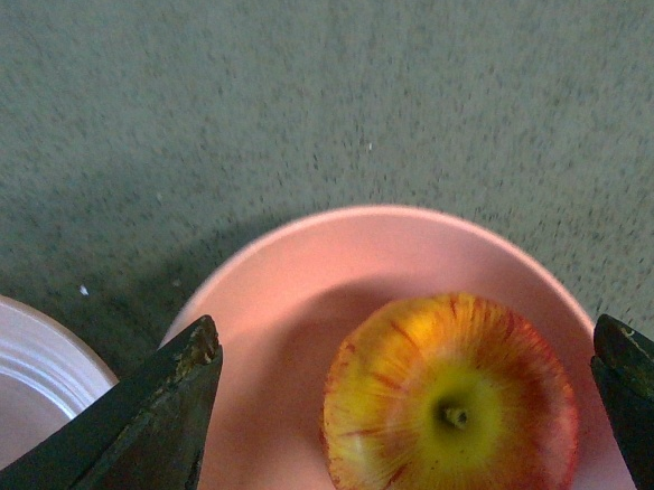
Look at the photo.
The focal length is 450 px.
Q1. Which is nearer the fingertip pads, the bowl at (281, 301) or the apple?
A1. The apple

